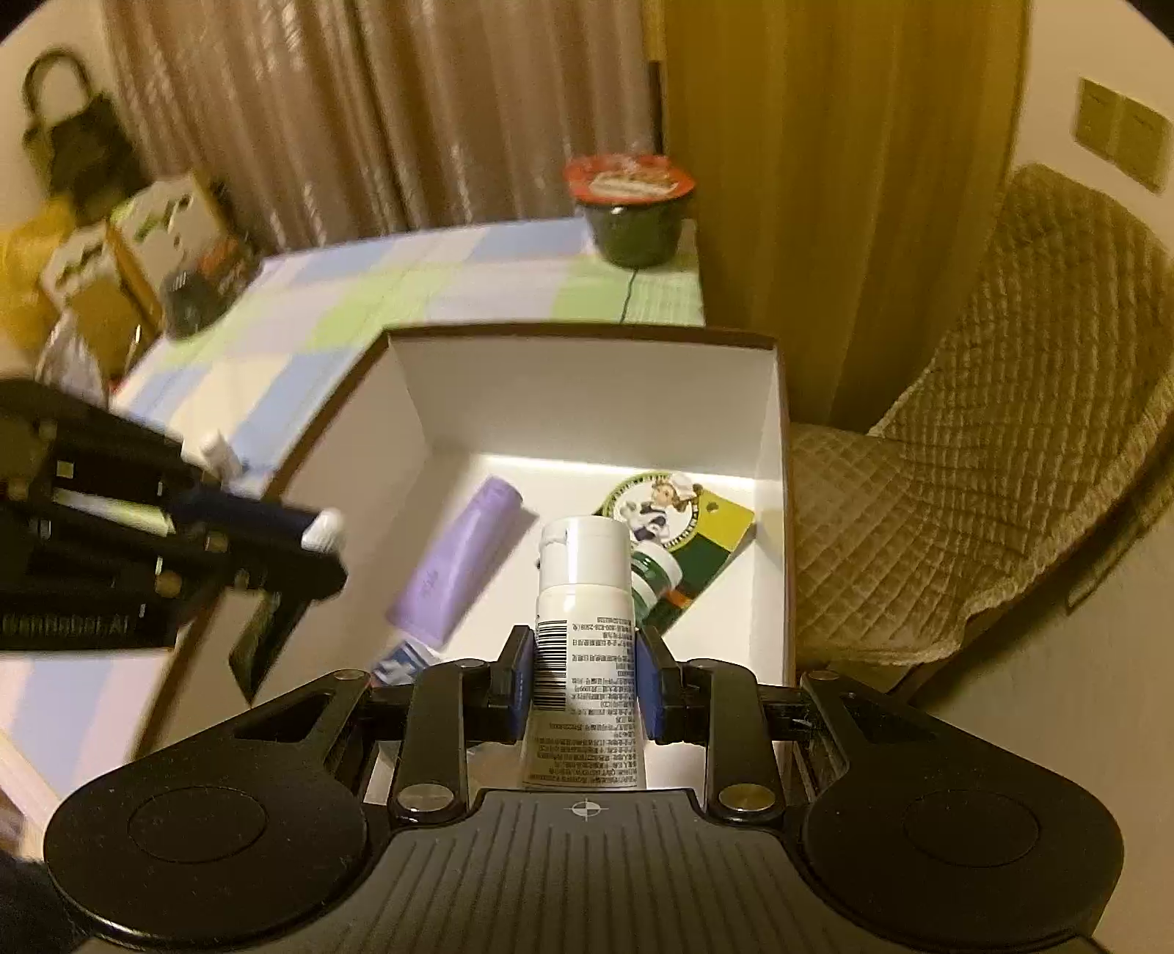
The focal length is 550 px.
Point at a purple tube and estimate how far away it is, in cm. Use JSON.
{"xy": [442, 588], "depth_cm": 31.9}
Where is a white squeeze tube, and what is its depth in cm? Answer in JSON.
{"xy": [585, 726], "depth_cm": 12.7}
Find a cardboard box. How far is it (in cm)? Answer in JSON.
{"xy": [564, 412], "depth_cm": 35.3}
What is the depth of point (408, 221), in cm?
152.7
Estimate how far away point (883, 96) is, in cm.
48.4
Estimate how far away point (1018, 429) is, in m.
0.483
